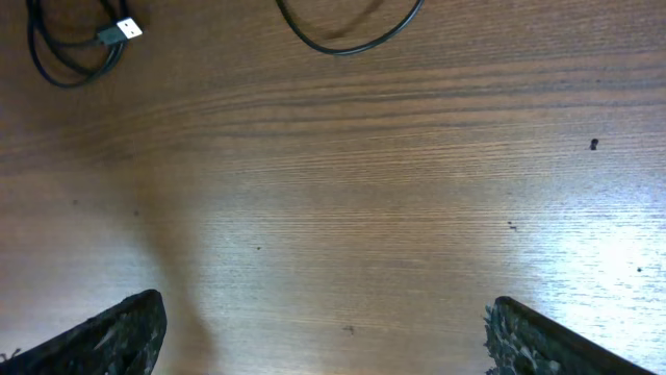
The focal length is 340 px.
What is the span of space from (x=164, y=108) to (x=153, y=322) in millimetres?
219

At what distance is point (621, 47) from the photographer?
18.6 centimetres

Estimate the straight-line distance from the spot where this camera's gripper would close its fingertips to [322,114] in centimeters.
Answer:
16.8

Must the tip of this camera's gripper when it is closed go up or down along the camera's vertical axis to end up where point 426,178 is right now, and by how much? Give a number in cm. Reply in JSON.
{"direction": "up", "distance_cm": 4.1}

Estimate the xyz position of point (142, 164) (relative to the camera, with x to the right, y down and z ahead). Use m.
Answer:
(-0.163, -0.020, 0.290)

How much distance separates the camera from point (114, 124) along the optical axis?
0.283 meters

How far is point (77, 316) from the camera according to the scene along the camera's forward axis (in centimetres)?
39.0

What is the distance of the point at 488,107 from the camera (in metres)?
0.212

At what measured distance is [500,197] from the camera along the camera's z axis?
23.0 centimetres

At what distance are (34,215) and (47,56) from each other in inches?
6.66

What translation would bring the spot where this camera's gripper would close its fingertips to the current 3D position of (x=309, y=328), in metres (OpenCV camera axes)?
(-0.019, 0.097, 0.218)

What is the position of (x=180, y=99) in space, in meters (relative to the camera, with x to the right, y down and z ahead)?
(-0.116, -0.067, 0.260)

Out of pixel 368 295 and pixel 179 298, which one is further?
pixel 179 298

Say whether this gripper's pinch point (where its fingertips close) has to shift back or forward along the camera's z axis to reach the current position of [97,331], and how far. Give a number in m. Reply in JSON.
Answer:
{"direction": "back", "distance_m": 0.026}

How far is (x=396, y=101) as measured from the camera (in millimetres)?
224

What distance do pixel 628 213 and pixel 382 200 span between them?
15.7cm

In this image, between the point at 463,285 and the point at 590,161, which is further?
the point at 463,285

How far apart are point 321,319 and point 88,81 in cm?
27.9

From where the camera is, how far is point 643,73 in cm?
18.8

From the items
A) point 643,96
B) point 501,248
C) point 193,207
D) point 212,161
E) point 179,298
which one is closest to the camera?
point 643,96

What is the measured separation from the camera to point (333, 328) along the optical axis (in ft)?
1.004

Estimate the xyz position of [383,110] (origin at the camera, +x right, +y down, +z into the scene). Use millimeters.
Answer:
(36, -51, 228)

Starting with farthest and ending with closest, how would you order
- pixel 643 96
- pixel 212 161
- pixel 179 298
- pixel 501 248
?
pixel 179 298, pixel 212 161, pixel 501 248, pixel 643 96

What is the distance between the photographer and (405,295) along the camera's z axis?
27.6cm

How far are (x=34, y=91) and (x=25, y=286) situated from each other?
0.808 feet

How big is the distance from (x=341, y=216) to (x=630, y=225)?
192 millimetres

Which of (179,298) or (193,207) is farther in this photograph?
(179,298)
